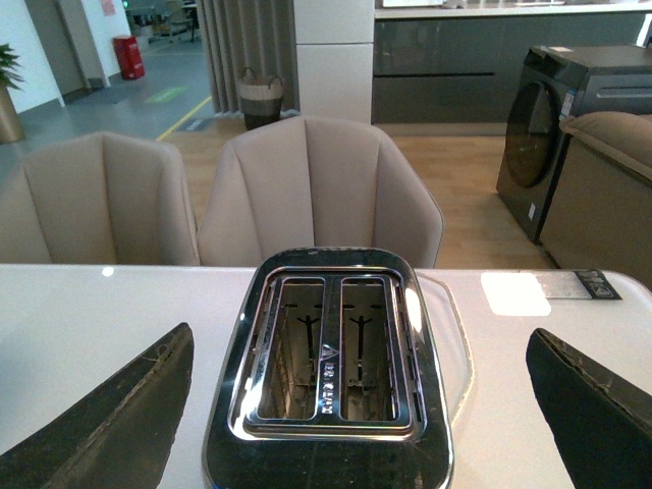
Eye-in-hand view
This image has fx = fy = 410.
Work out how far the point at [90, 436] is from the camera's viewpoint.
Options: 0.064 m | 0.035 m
0.064 m
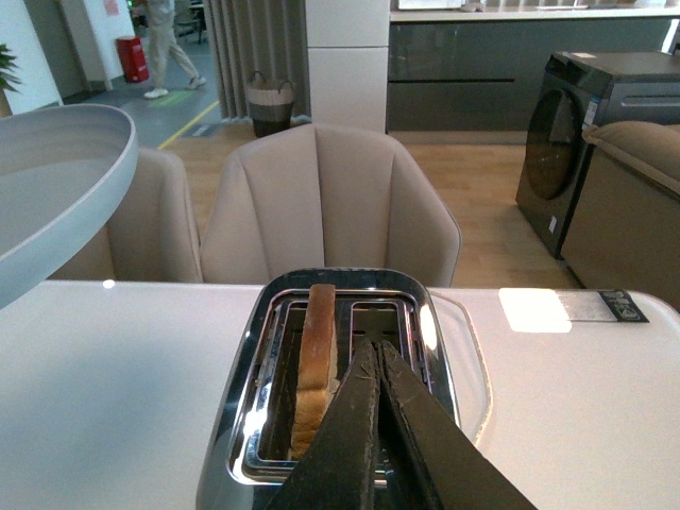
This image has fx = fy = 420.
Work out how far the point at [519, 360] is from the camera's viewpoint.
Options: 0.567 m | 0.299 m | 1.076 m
0.567 m
